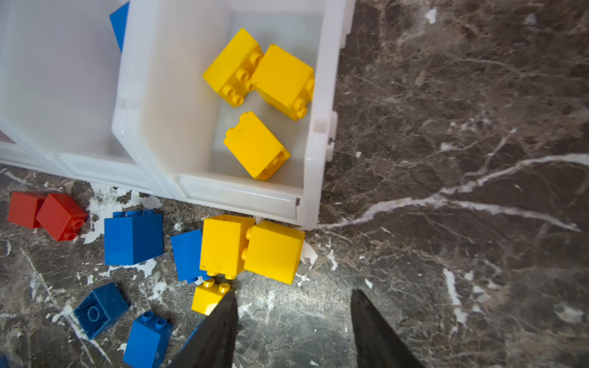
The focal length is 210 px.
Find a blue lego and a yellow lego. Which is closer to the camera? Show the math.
Blue lego: pixel (103, 307), depth ≈ 19.2 cm
Yellow lego: pixel (228, 74), depth ≈ 16.1 cm
Compare the depths: 16.1 < 19.2
Closer: yellow lego
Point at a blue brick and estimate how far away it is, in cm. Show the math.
Location: (150, 334)
Endpoints: (129, 335), (167, 346)
Size in the image = √((167 − 129)² + (346 − 335)²) = 40 px
True size ≈ 3.6 cm
Depth = focal length × true size / size in the image = 210 × 3.6 / 40 = 18.9 cm
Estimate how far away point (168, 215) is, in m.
0.208
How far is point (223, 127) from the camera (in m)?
0.196
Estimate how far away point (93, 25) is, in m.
0.190
